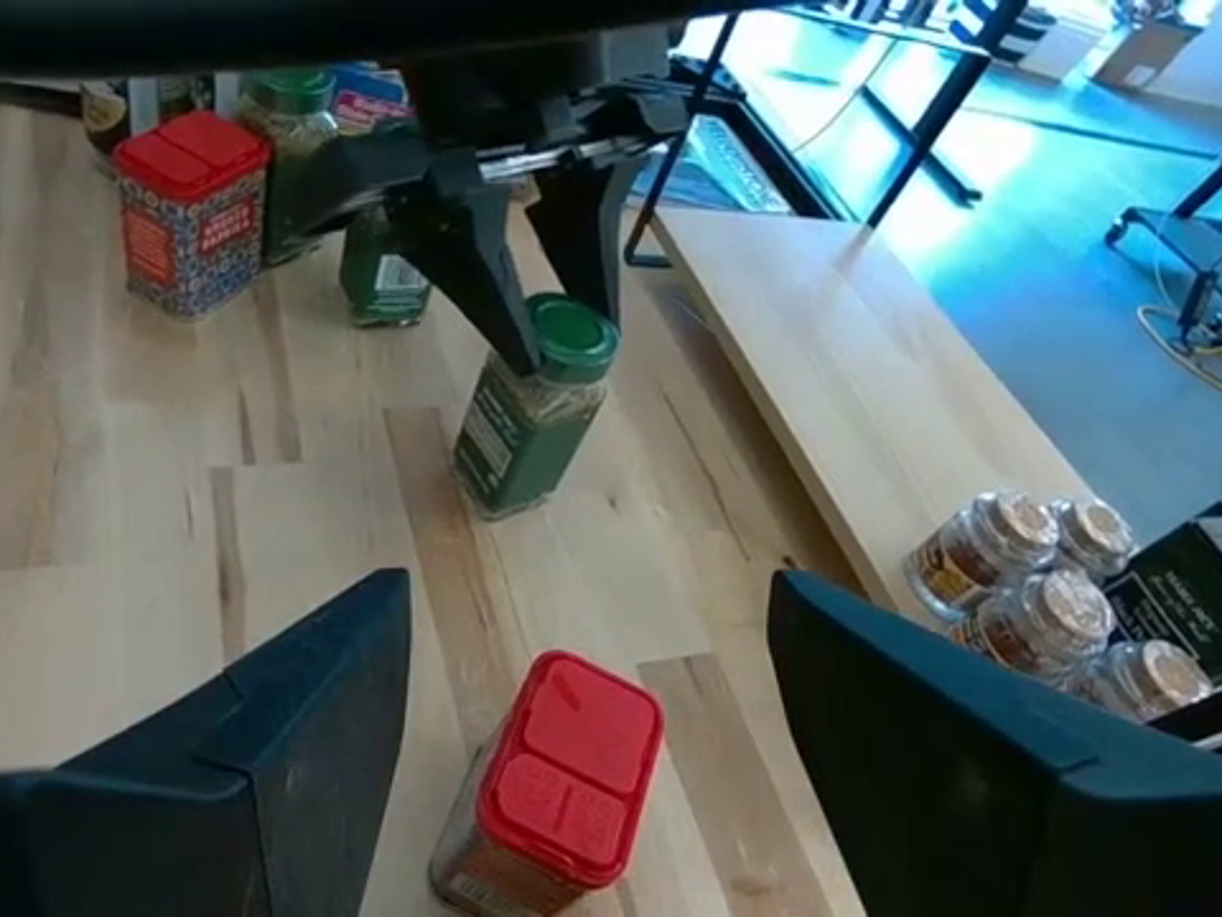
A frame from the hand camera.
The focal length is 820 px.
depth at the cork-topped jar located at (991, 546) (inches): 14.1
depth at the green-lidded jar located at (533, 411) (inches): 13.8
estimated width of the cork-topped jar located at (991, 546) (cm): 3.6
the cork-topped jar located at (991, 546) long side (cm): 6.8
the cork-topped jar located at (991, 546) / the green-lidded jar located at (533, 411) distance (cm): 20.9
